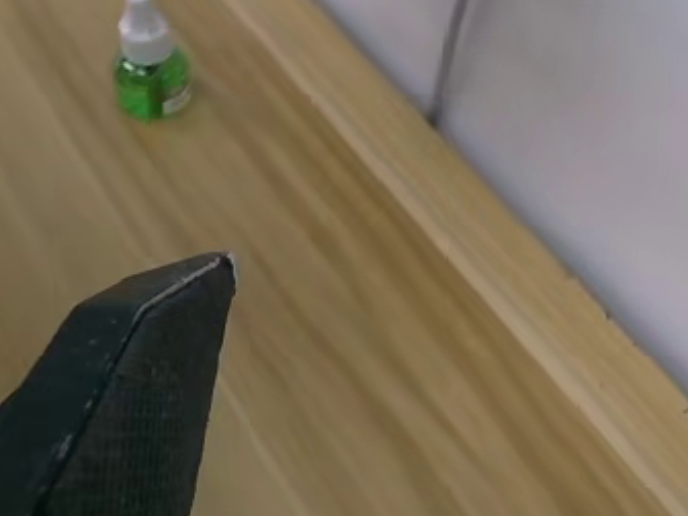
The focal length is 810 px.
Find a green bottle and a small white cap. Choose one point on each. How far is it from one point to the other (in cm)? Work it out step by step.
Green bottle: at (152, 70), depth ≈ 44.1 cm
Small white cap: at (144, 29), depth ≈ 43.0 cm
Gap across the image ≈ 2.0 cm
Depth gap = 44.1 - 43.0 = 1.1 cm
Total distance = √(gap across the image² + depth gap²) = √(2.0² + 1.1²) = 2.3 cm
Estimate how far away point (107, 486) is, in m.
0.07
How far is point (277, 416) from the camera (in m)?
0.36
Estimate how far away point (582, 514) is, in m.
0.36
